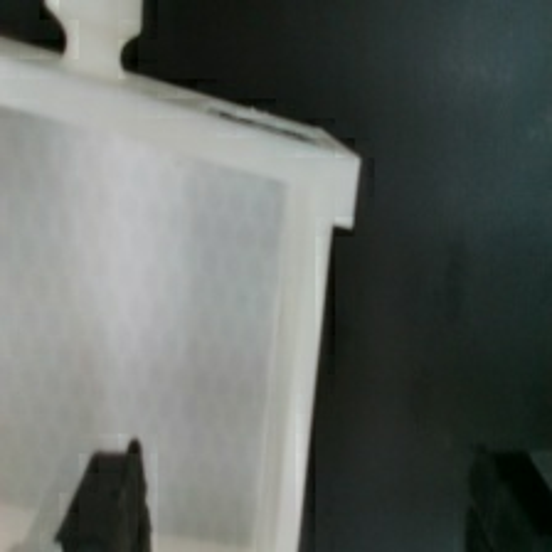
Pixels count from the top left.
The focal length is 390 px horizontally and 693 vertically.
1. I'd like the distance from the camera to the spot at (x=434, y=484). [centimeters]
Somewhere near 13.2 centimeters.
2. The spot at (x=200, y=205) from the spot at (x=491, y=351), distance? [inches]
roughly 3.8 inches
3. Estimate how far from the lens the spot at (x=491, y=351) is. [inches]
5.0 inches.
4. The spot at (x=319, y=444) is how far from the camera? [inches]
Close to 5.0 inches.
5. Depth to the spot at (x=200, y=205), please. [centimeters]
11.4 centimeters or so.
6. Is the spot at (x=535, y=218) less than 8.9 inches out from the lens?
Yes
